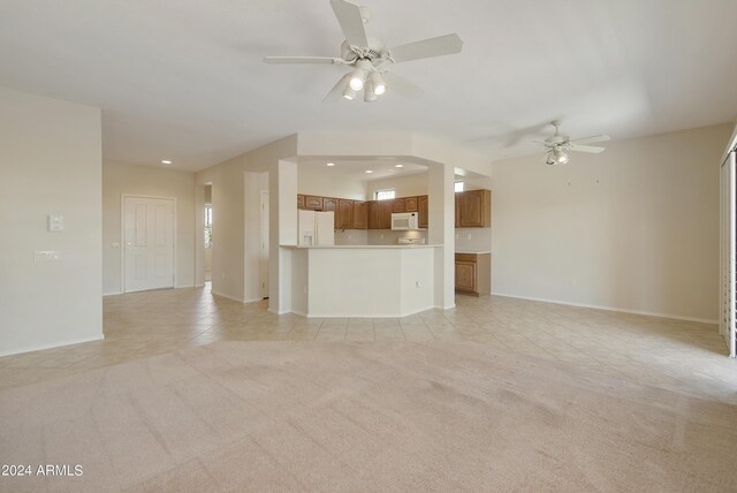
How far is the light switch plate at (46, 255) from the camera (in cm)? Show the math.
Endpoints: (33, 255), (60, 255)
Real span ~ 28.7 cm
Span in the image = 60 - 33 = 27 px
Focal length ~ 330 px
Distance = focal length * real span / span in the image = 330 * 28.7 / 27 = 350.8 cm
